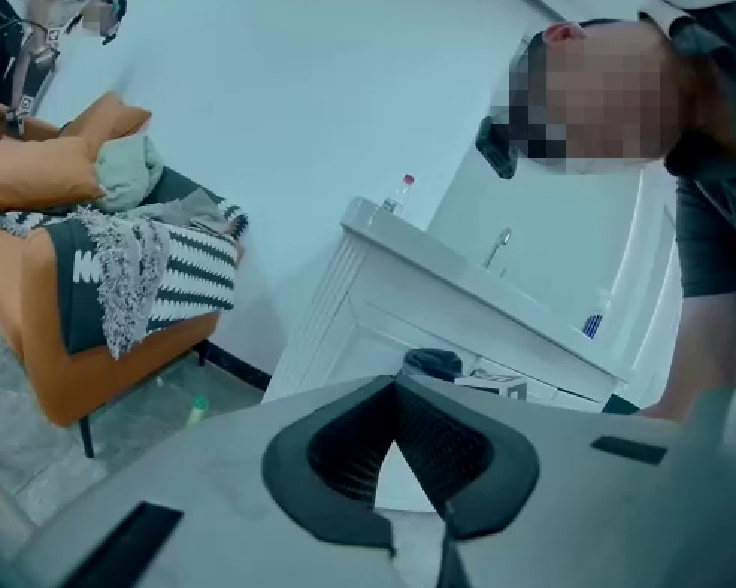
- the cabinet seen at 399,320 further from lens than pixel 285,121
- nope
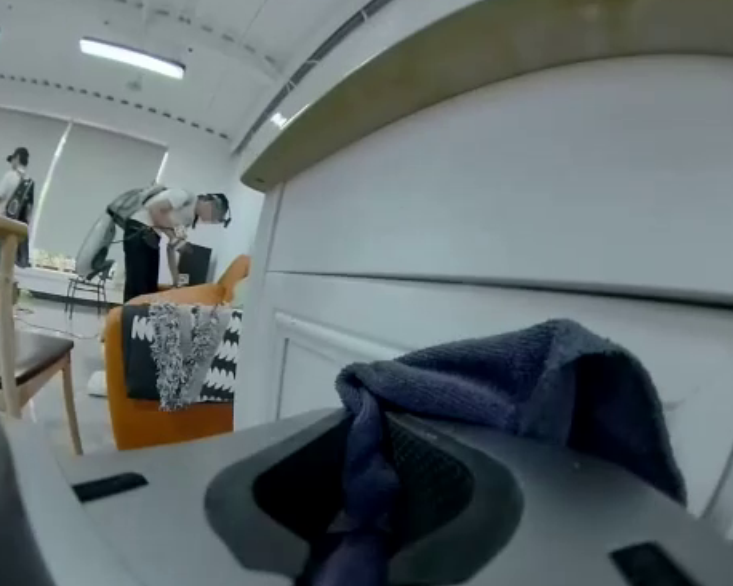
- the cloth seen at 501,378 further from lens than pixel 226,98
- nope
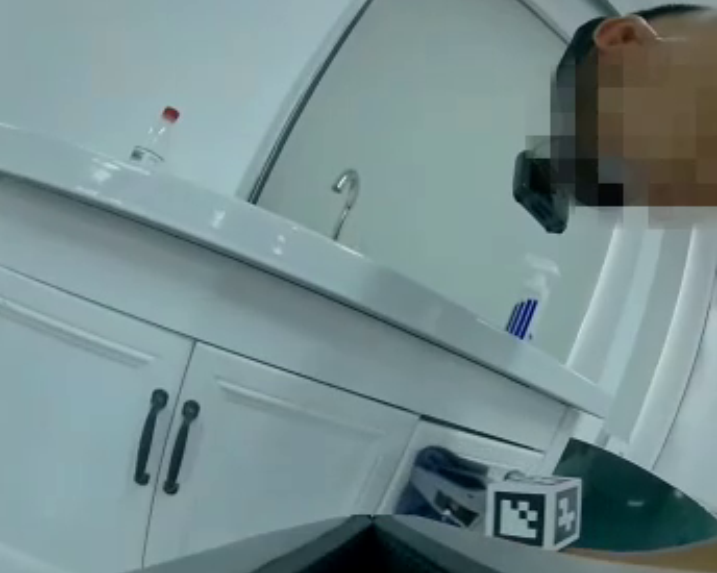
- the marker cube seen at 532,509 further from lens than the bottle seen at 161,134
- nope
